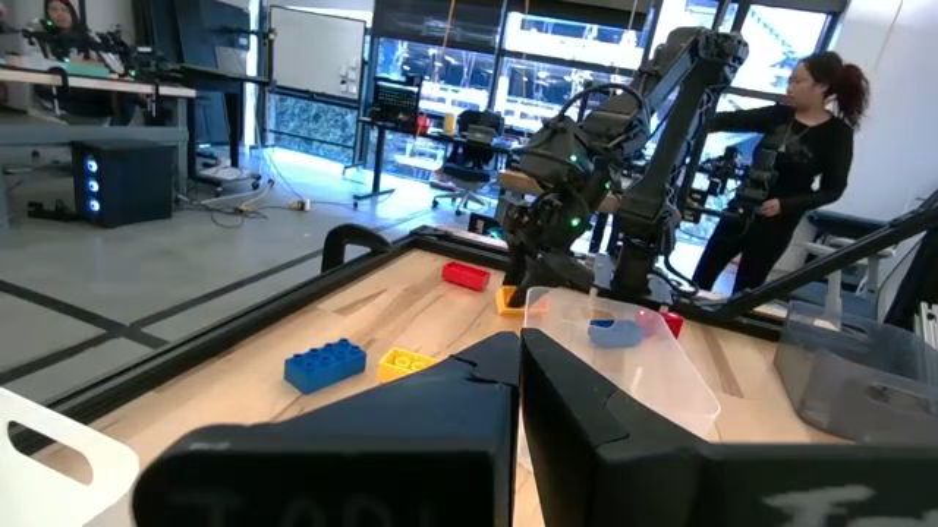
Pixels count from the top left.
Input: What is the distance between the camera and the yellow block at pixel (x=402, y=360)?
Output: 435 millimeters
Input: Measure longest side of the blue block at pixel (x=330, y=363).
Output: 70 millimeters
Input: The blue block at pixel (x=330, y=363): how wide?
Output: 35 millimeters
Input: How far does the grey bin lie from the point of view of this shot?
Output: 464 millimeters
